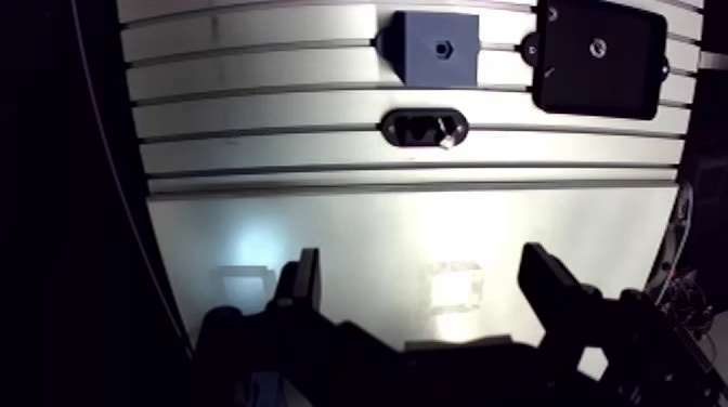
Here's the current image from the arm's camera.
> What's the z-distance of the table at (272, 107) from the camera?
Roughly 47.1 centimetres
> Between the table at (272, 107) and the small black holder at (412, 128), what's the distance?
Roughly 16.5 centimetres
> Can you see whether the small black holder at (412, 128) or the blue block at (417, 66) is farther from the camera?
The small black holder
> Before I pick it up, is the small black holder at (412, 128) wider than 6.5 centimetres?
No
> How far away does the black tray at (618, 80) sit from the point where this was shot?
Roughly 44.8 centimetres
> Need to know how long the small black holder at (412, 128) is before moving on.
Roughly 10.9 centimetres
